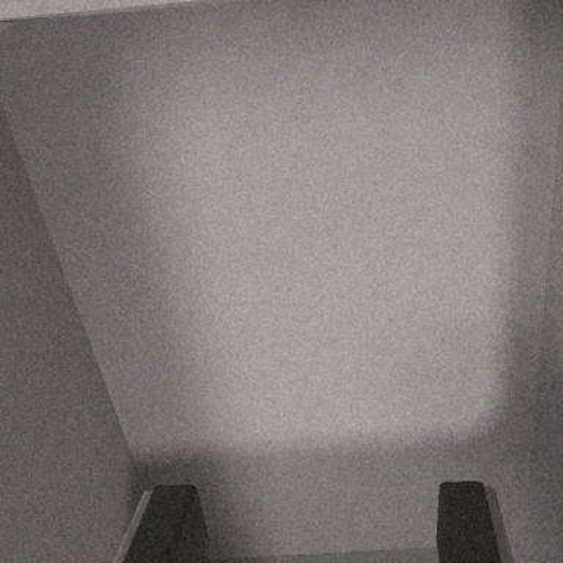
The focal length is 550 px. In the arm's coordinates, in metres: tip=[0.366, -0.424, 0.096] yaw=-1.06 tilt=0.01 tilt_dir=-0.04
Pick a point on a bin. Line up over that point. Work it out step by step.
Bin: at (348, 267)
Spot straight below the gripper: (337, 303)
Offset right in the picture ≈ 0.004 m
Offset up in the picture ≈ 0.011 m
Picture right, in the arm's axes = (cos(yaw), sin(yaw)) = (cos(-1.06), sin(-1.06)) = (0.489, -0.872)
Picture up, in the arm's axes = (-sin(yaw), cos(yaw)) = (0.872, 0.489)
Move = offset right × picture right + offset up × picture up = 0.004 × (0.489, -0.872) + 0.011 × (0.872, 0.489) = (0.012, 0.002) m
New position = tip + move = (0.366, -0.424) + (0.012, 0.002) = (0.378, -0.422) m
Distance to move = √(0.012² + 0.002²) = 0.012 m
Already lined up (within 0.02 m)? 0.012 < 0.02, so yes
